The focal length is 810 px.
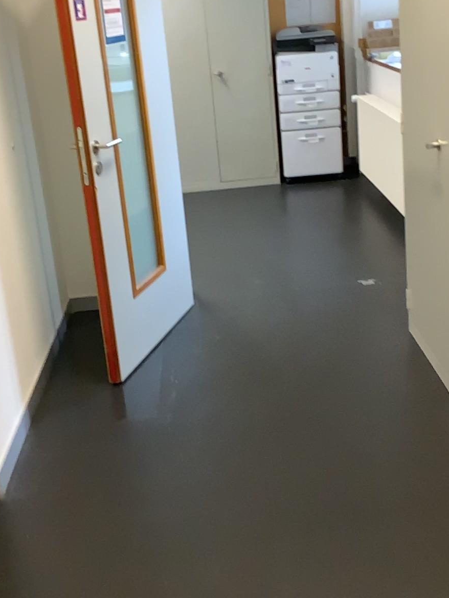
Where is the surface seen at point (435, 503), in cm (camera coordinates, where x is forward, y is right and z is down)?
(249, 64, 61)

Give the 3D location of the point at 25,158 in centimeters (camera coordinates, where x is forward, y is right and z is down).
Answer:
(369, -91, -64)

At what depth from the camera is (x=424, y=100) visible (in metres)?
2.94

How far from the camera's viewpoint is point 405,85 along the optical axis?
3006 millimetres

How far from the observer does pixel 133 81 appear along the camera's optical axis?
11.8 ft

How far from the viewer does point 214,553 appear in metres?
2.38

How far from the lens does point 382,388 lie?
3210mm

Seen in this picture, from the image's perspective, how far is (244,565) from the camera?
7.63 feet

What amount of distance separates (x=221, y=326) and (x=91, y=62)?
144 centimetres

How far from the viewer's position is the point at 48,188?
387 centimetres

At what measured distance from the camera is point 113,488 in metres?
2.74

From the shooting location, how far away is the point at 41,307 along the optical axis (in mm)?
3683

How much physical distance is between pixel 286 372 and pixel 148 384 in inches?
22.7

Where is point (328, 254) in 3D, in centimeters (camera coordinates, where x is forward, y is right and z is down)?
(489, 63, -27)
